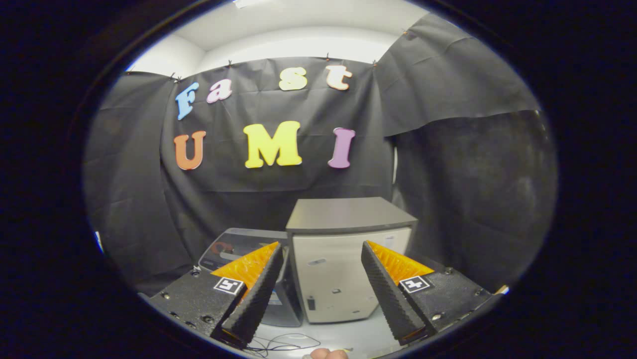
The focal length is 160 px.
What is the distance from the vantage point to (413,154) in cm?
79.1

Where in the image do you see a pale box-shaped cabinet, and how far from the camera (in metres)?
[338, 278], 0.384 metres

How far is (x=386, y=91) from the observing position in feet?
2.74

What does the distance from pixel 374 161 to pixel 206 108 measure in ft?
3.58

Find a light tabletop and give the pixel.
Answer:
(369,334)

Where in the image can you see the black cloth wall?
(149, 209)

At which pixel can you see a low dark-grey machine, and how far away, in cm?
(234, 247), 55.7 cm

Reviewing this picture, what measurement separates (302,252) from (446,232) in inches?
27.18

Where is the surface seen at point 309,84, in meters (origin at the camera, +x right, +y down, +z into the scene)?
(-0.077, -0.647, 0.761)

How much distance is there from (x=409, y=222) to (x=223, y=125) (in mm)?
996

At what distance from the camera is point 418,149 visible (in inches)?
29.58

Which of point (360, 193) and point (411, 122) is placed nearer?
point (411, 122)

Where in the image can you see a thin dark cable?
[285, 343]

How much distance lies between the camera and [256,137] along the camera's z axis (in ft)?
2.50

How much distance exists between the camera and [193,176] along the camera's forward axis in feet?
2.40

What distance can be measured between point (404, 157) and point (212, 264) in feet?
3.82

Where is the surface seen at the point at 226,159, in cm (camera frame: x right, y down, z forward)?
(-53.1, -13.8, 76.0)

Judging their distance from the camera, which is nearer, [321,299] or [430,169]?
[321,299]

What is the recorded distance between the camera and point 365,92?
2.639ft

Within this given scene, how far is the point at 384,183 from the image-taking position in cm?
87.6

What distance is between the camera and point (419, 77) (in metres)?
0.51
